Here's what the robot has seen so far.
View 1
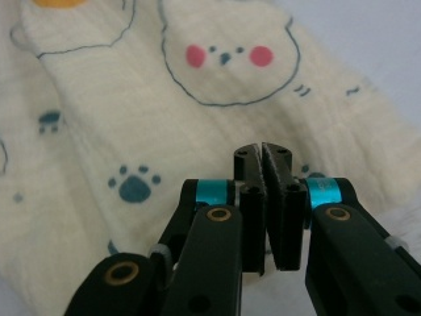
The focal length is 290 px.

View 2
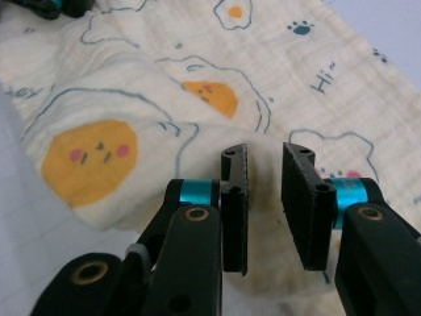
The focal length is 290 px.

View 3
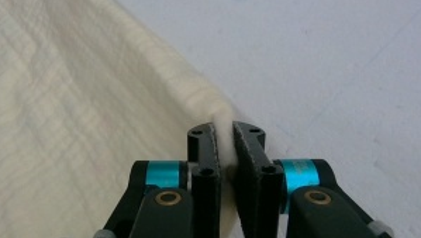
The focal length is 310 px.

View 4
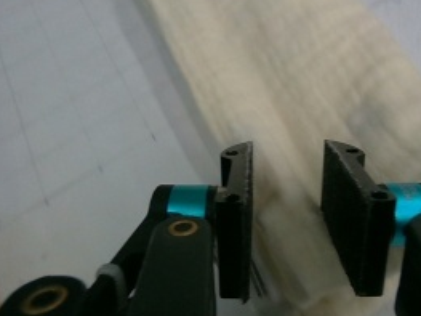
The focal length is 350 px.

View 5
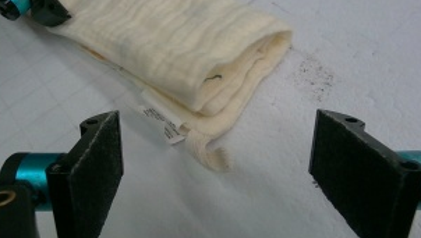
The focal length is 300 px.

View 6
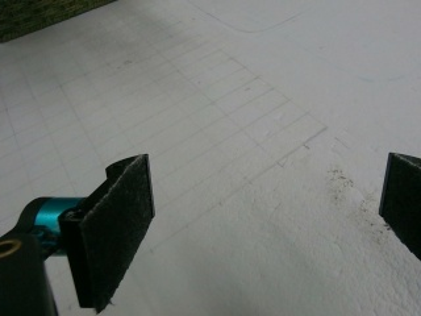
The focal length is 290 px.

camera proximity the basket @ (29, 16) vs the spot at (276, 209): spot at (276, 209)
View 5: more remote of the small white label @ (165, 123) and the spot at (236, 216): small white label @ (165, 123)
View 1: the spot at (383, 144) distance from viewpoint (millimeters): 127
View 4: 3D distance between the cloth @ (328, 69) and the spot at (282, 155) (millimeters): 49
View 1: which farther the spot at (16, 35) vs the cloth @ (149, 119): spot at (16, 35)
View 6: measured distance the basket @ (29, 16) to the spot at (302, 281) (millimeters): 397
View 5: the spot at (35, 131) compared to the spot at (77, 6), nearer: spot at (35, 131)
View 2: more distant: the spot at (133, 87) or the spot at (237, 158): spot at (133, 87)
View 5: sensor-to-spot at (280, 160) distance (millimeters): 140
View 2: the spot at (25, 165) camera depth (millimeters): 166
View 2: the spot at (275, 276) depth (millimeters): 112
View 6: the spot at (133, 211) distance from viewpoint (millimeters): 87
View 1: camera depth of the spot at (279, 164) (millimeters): 90
